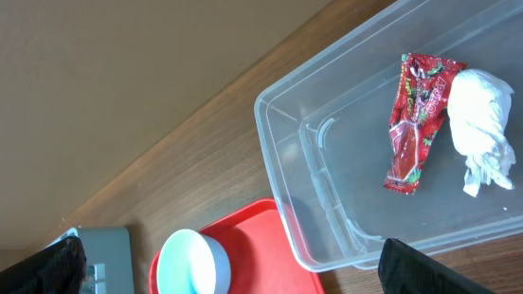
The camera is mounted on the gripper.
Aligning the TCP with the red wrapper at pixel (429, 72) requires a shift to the right.
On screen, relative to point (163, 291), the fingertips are higher.
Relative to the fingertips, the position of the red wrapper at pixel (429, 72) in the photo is higher.
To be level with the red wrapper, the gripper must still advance 9in.
